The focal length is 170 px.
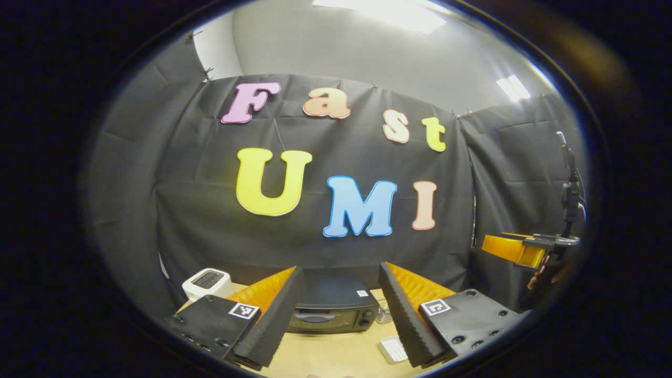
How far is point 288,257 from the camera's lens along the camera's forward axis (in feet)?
2.435

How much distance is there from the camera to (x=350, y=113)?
81.7cm

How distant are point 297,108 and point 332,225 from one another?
70.9cm

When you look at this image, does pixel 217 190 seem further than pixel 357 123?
No

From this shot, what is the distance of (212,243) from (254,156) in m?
0.557

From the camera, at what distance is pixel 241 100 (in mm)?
699

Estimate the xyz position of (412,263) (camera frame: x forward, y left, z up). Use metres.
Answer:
(0.884, -0.469, -0.490)

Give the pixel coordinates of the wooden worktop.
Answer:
(336,352)

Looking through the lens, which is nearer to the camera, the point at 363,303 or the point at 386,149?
the point at 363,303

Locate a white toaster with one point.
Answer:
[208, 283]

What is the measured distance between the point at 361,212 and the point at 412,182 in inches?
14.21

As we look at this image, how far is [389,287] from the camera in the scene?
103 mm

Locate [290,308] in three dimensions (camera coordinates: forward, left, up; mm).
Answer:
(93, 34, -96)

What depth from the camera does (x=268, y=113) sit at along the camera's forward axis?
73.7cm

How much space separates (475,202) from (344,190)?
0.853 m

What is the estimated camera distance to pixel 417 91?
3.060 ft

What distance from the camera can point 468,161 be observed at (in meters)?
0.821

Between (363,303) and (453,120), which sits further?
(453,120)
